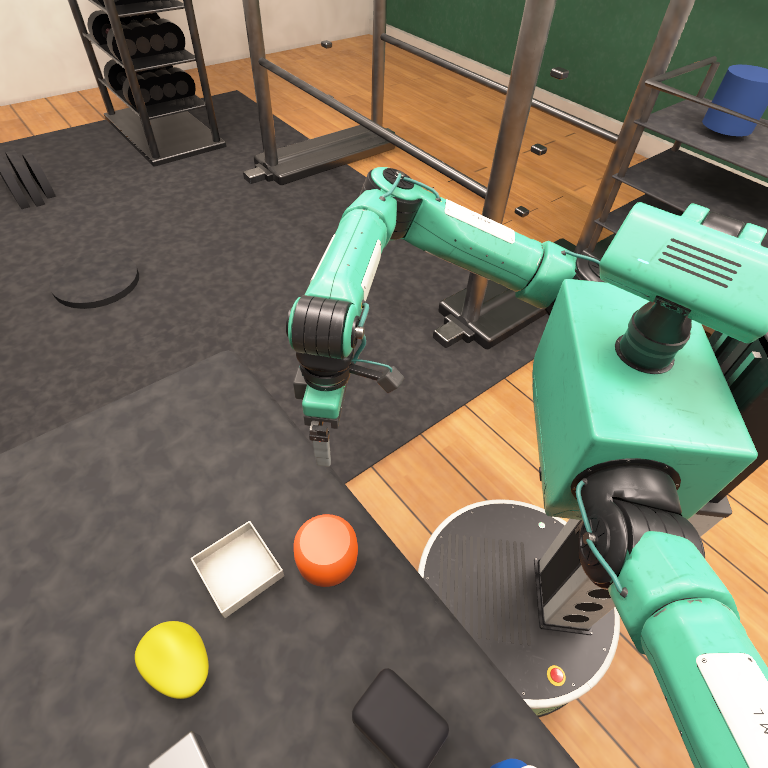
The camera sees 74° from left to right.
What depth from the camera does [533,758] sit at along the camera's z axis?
0.765 metres

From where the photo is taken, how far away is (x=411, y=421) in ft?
7.045

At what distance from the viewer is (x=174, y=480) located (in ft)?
3.429

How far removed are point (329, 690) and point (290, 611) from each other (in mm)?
142

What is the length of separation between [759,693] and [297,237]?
292.4 cm

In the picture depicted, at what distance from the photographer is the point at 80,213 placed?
3.065 m

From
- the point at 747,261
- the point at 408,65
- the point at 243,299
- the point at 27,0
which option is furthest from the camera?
the point at 408,65

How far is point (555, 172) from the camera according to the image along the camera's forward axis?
3675 millimetres

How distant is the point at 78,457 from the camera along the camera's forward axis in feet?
3.515

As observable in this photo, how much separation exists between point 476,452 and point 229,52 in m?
4.784

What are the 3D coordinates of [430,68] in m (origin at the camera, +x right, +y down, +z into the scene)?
(0.457, -3.099, 4.975)

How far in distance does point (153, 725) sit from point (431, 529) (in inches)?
47.08

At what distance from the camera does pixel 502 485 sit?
6.490 feet

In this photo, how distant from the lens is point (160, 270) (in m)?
2.740

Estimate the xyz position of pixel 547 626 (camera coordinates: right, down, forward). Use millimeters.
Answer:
(447, 662, 1383)

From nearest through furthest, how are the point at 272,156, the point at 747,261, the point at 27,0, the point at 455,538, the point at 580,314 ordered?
the point at 747,261, the point at 580,314, the point at 455,538, the point at 272,156, the point at 27,0

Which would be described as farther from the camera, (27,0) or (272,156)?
(27,0)

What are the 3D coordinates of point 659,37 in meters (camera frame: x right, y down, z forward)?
(1.128, -1.419, 2.074)

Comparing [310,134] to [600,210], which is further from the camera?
[310,134]

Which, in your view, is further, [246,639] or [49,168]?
[49,168]

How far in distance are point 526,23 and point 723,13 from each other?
264.4 centimetres

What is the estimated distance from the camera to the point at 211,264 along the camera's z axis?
2.792 metres

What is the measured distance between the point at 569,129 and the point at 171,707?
4654 millimetres
